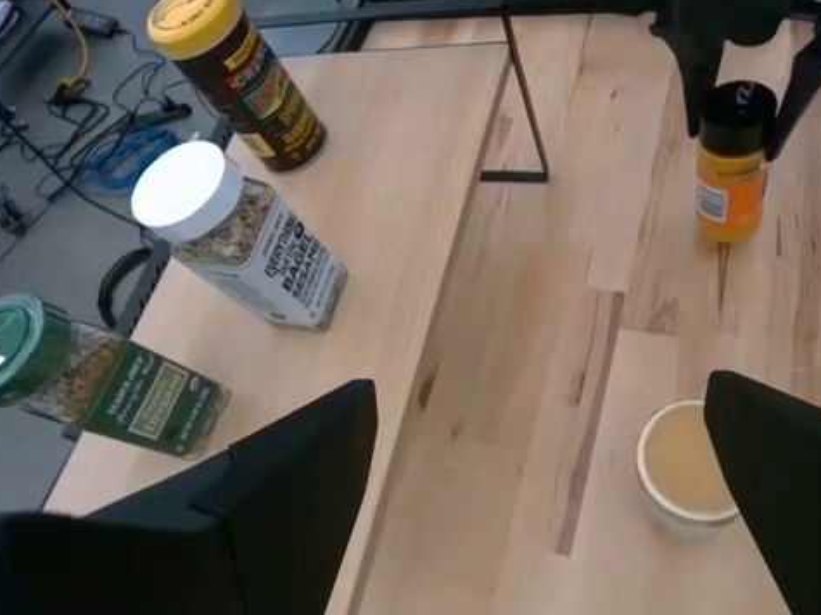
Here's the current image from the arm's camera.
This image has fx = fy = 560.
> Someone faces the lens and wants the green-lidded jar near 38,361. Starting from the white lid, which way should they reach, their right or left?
right
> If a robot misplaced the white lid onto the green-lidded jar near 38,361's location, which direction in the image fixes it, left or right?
right
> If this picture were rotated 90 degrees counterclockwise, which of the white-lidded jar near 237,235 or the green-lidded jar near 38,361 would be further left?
the white-lidded jar
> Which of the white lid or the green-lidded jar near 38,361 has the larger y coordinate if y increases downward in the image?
the green-lidded jar
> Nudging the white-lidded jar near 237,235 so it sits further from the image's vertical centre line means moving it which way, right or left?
left
